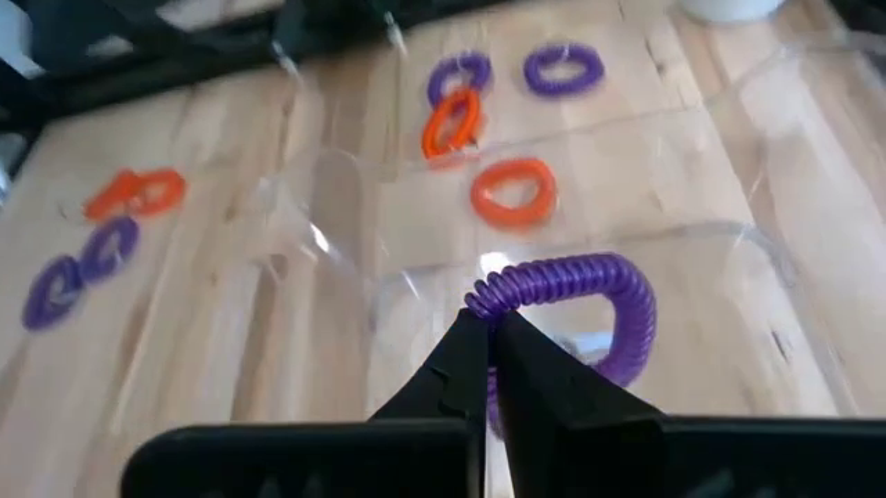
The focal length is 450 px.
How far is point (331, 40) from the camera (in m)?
0.407
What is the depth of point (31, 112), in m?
0.476
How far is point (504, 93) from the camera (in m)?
0.335
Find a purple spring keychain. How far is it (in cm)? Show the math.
Location: (571, 53)
Edges: (525, 76), (602, 62)
Apparent size = √((602 - 525)² + (76 - 62)²) = 78 px
Real size ≈ 5.5 cm
Depth = focal length × real size / apparent size = 450 × 5.5 / 78 = 31.7 cm
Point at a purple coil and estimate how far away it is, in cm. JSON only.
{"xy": [548, 281], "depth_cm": 10.6}
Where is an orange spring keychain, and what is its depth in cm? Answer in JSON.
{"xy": [128, 198], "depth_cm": 39.0}
